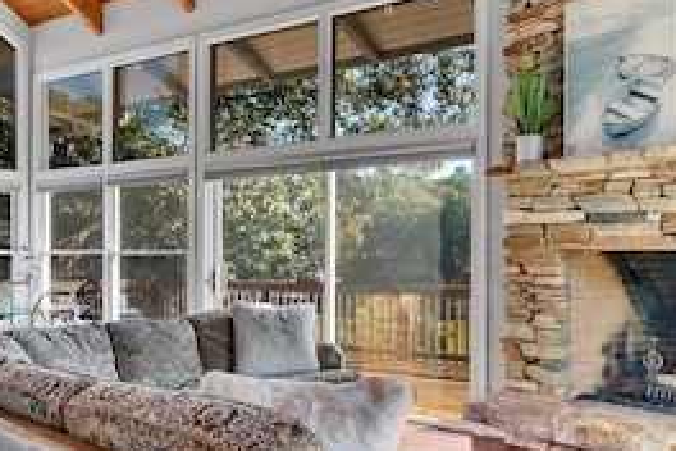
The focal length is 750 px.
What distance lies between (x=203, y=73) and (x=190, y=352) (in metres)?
3.17

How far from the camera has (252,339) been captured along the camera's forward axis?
15.7 ft

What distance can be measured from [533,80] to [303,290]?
2.46 meters

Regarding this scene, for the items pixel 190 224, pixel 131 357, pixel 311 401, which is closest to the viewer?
pixel 311 401

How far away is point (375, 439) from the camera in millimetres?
1890

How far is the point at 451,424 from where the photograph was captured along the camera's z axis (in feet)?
17.5

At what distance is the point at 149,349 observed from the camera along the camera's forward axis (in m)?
4.24

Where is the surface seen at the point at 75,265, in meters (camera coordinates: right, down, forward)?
(-2.80, 0.42, 7.77)

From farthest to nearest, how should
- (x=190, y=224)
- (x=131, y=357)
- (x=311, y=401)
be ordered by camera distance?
(x=190, y=224) > (x=131, y=357) > (x=311, y=401)

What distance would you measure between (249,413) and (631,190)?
11.3 feet

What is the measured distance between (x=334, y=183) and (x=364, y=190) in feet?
0.96

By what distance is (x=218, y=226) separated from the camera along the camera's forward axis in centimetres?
677

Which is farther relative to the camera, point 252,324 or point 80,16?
point 80,16

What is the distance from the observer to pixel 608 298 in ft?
16.4

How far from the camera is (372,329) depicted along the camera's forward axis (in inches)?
231

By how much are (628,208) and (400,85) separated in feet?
6.56

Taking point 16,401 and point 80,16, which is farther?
point 80,16

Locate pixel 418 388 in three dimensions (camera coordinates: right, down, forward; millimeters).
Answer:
(590, 1237, 5746)

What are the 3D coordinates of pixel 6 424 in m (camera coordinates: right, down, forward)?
(-0.93, 0.55, 2.01)

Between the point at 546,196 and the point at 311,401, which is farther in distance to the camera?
the point at 546,196

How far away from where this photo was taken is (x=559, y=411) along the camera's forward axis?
460 cm

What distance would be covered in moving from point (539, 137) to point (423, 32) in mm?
1408

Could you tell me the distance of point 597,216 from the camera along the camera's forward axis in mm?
4625
